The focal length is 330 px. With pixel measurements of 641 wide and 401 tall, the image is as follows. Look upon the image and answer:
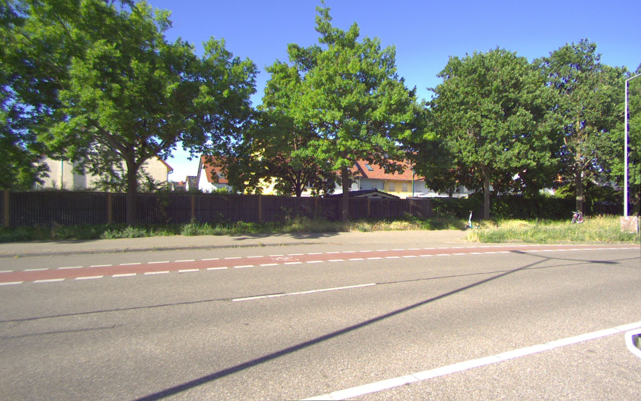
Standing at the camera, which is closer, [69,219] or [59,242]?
[59,242]

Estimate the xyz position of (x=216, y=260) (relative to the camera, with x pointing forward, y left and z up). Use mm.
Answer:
(9374, 3046, -1576)

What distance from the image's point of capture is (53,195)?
52.3 feet

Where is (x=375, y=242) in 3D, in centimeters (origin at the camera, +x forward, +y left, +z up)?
(1435, -228, -168)

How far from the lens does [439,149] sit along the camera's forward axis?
68.8 feet

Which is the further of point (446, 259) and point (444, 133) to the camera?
point (444, 133)

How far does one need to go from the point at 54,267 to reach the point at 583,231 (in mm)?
22073

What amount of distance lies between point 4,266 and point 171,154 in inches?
443

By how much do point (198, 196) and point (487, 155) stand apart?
1878 cm

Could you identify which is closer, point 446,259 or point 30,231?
point 446,259

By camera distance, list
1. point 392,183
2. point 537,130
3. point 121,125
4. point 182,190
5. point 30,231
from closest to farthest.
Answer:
1. point 121,125
2. point 30,231
3. point 182,190
4. point 537,130
5. point 392,183

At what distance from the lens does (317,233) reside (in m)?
17.0

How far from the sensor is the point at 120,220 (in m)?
16.2

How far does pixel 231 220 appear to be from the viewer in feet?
61.4

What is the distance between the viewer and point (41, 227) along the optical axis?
49.5 feet

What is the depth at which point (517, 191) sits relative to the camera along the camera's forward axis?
32.8m

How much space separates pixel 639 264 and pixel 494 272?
466cm

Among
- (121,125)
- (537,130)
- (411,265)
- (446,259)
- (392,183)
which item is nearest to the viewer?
(411,265)

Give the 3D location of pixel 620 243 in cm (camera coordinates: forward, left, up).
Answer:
(1429, -1292, -170)

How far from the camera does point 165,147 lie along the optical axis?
18.5 metres

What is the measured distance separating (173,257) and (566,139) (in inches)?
1502

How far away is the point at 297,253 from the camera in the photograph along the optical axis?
10933 mm

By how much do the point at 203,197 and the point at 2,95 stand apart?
932 cm
